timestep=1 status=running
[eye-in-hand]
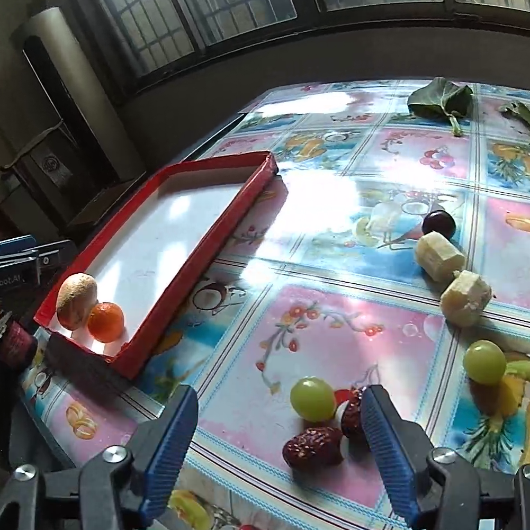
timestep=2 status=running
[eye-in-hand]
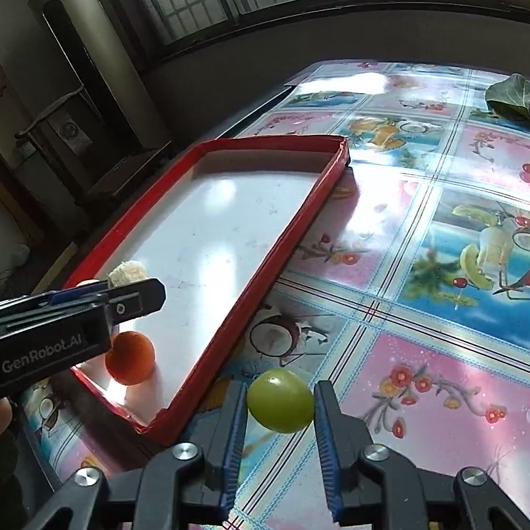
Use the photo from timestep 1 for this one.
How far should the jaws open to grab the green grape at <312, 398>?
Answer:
2.4 cm
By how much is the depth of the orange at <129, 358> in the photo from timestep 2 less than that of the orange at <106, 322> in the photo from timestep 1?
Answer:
6.3 cm
